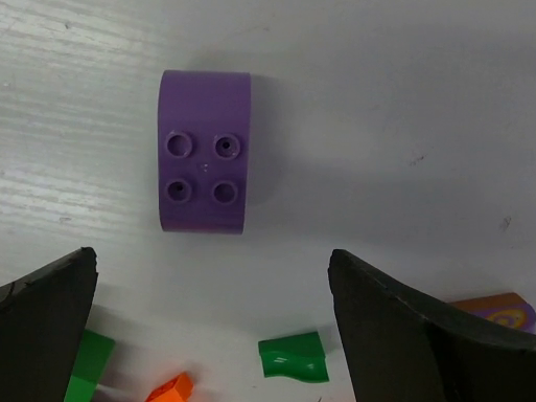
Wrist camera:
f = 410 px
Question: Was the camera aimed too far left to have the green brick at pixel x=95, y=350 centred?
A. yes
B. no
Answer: B. no

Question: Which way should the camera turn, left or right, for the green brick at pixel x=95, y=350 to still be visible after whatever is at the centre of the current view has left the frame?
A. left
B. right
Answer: A. left

